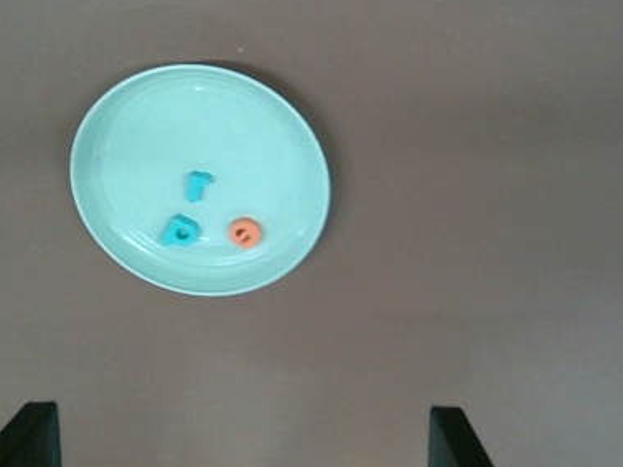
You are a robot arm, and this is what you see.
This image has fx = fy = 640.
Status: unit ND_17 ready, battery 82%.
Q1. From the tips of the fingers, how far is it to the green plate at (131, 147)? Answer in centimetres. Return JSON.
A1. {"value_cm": 36.0}

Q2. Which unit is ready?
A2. ND_17

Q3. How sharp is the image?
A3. Slightly soft and low-resolution

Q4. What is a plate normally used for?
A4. It is normally used for serving or holding food.

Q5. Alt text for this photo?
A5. A round plate holding a few small plastic pieces sits on a plain brownish-grey surface.

